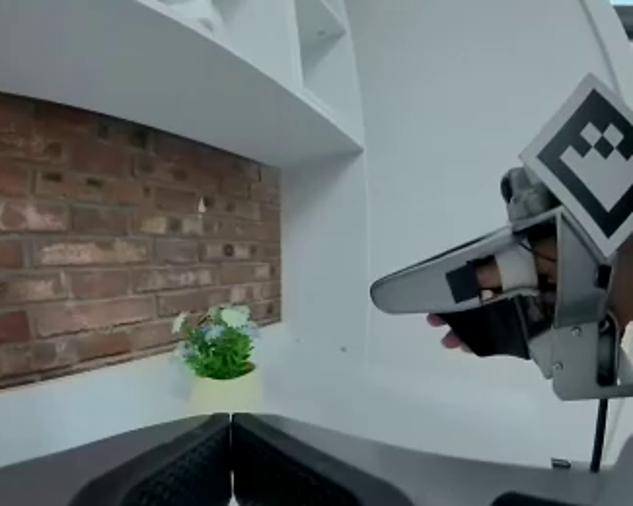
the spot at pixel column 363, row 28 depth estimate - 69 centimeters
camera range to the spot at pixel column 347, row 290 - 72 centimeters
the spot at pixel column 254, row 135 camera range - 56 centimeters
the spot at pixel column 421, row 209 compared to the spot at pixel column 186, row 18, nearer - the spot at pixel column 186, row 18
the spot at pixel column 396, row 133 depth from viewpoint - 67 centimeters
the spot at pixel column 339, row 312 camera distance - 73 centimeters
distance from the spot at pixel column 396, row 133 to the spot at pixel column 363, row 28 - 31 centimeters
